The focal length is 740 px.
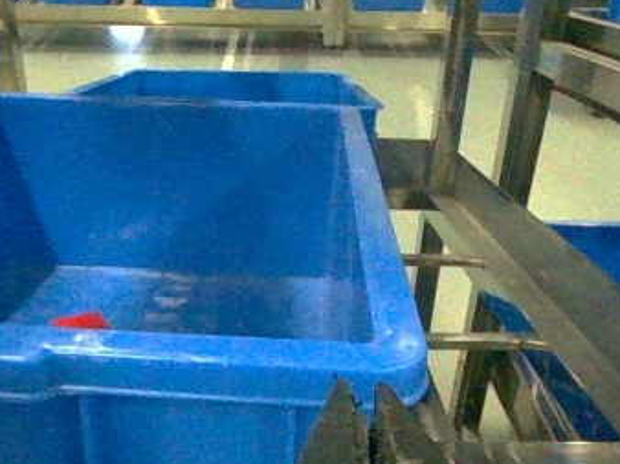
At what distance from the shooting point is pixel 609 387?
577 millimetres

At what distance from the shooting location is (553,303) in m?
0.728

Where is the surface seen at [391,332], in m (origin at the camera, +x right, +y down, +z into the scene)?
(0.027, 0.034, 0.244)

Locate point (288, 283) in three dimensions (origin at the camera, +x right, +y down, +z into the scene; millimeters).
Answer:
(-20, 49, 699)

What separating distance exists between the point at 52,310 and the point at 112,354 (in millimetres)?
447

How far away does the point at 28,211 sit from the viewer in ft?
2.293

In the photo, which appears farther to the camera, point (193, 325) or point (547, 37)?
point (547, 37)

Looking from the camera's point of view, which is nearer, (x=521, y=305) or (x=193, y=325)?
(x=193, y=325)

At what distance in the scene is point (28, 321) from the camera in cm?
61.6

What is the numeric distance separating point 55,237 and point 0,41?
0.443 meters

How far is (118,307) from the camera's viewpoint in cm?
64.6

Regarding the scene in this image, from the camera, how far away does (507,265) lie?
0.852 meters

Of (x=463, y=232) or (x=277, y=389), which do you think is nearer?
(x=277, y=389)

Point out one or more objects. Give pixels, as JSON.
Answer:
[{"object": "magnetic block", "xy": [81, 323]}]

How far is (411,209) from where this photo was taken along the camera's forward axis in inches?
45.21

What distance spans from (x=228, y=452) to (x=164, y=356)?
43 mm

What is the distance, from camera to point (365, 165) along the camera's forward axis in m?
0.468
